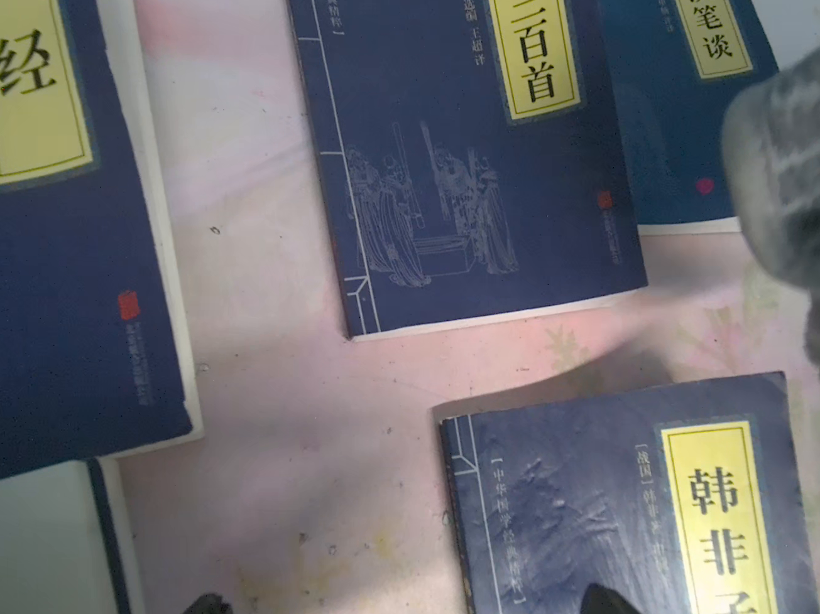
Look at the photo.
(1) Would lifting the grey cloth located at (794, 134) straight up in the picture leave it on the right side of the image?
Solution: yes
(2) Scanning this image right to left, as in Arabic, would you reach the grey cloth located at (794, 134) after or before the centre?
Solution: before
